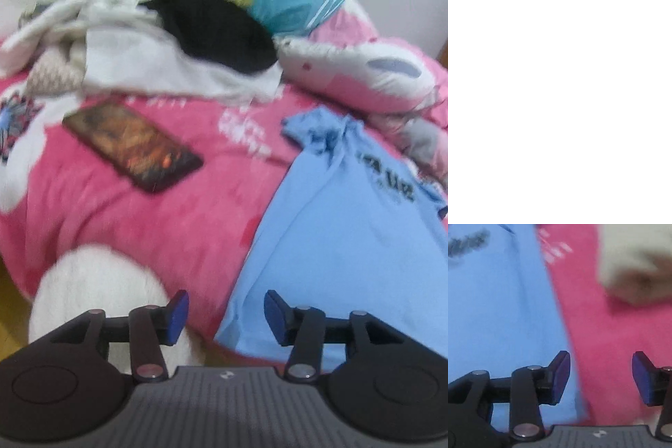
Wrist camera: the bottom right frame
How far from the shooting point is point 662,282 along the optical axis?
18.7 centimetres

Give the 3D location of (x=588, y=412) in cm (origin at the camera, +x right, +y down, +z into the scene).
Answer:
(1.9, 5.6, 17.6)

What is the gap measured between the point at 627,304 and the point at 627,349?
0.048 meters

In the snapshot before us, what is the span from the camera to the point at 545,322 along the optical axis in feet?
0.809

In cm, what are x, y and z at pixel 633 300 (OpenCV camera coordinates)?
(6.3, -3.0, 20.6)

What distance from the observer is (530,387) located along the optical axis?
87mm

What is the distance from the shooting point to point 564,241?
35.4 cm

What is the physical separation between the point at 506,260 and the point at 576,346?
207 millimetres

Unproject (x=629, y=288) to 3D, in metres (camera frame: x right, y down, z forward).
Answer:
(0.057, -0.039, 0.196)

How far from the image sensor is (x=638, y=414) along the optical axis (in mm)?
165

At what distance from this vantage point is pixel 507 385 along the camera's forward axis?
0.296ft

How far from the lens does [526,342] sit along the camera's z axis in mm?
243

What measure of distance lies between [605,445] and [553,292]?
227mm

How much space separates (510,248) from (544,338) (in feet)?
0.681

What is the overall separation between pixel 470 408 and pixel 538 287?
0.727ft

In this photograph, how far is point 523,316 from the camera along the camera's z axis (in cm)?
26.8

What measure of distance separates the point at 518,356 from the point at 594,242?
19.7cm

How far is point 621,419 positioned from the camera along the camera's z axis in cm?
16.7
